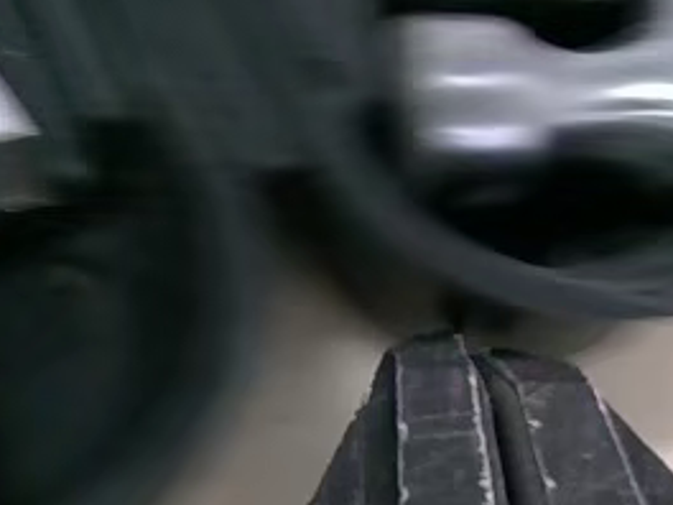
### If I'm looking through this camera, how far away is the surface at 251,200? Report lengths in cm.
It's about 10.5 cm away.

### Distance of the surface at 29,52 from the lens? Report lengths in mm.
114 mm or so.

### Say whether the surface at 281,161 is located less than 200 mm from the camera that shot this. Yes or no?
yes

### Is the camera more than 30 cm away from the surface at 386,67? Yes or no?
no

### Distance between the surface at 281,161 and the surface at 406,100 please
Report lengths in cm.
That's roughly 1.7 cm.

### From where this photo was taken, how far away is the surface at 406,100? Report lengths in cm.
It's 11.3 cm away.

